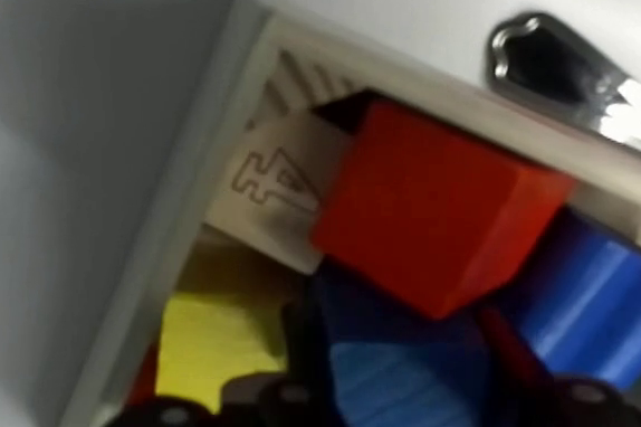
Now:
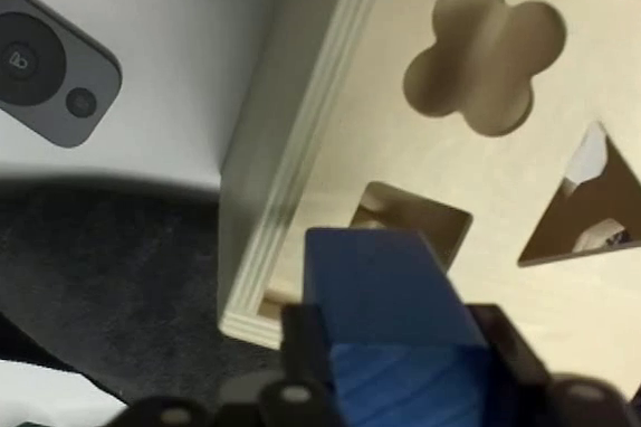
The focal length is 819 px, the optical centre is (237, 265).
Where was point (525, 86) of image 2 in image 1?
out of view
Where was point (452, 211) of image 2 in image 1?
out of view
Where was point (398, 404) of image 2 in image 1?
moved
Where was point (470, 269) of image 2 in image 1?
out of view
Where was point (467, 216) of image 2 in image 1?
out of view
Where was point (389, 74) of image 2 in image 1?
out of view
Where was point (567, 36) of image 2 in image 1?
out of view
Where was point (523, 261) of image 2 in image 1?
out of view
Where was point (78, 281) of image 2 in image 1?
out of view
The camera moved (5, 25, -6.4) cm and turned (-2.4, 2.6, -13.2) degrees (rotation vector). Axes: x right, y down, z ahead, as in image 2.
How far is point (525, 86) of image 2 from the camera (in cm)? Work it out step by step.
Same point in image 1: out of view, so can't triangulate
Depth by eye: about 23.5 cm
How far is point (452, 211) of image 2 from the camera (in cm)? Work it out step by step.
Same point in image 1: out of view, so can't triangulate
Depth by eye: about 25.3 cm
